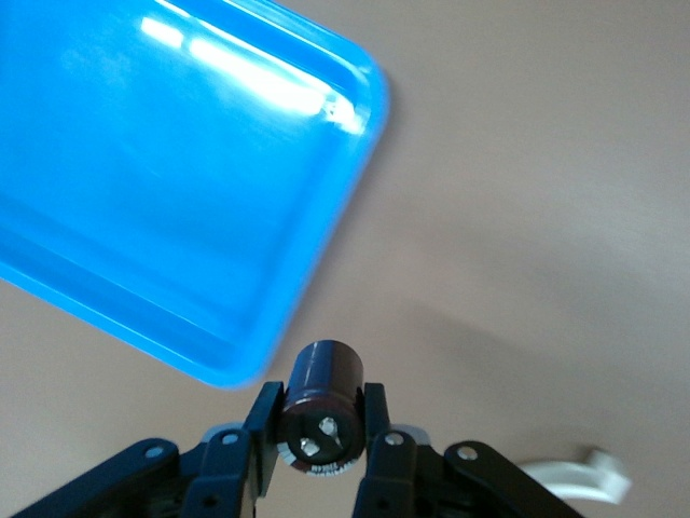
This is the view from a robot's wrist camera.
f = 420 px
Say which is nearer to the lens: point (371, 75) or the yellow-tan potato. I can't tell, because I don't see any yellow-tan potato.
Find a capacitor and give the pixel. (321, 409)
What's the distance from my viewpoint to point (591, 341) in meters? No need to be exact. Approximately 0.31 m.
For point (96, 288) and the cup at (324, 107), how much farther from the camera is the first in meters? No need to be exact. I'd need a view that shows the cup, and this one doesn't.
